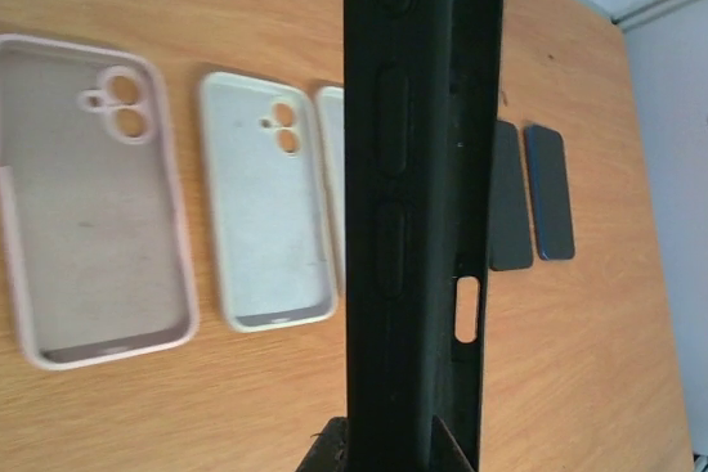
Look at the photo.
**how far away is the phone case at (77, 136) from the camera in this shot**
That's 23.9 centimetres.

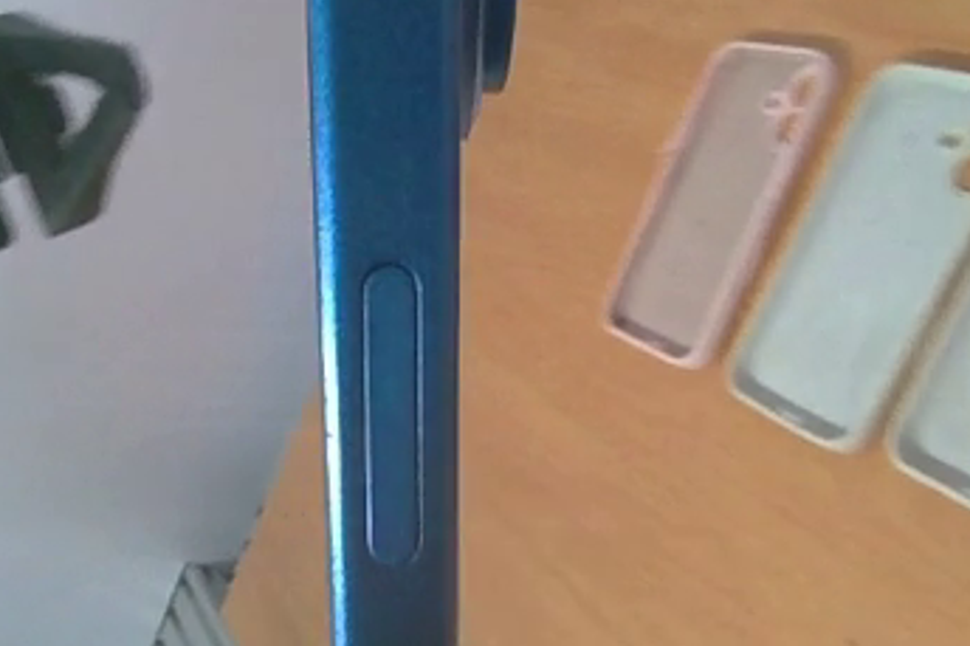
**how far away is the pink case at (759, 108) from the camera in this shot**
That's 51.5 centimetres.

